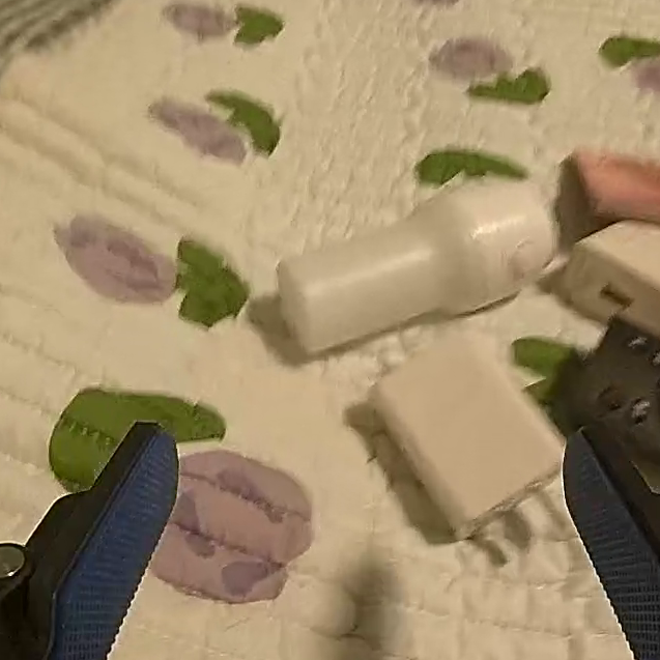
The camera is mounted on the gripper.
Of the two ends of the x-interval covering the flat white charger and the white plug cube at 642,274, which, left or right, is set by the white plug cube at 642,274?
right
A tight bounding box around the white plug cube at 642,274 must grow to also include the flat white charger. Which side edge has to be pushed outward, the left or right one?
left
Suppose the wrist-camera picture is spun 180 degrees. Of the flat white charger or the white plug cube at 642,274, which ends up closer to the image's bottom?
the white plug cube
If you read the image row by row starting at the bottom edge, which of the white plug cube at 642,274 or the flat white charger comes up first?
the flat white charger
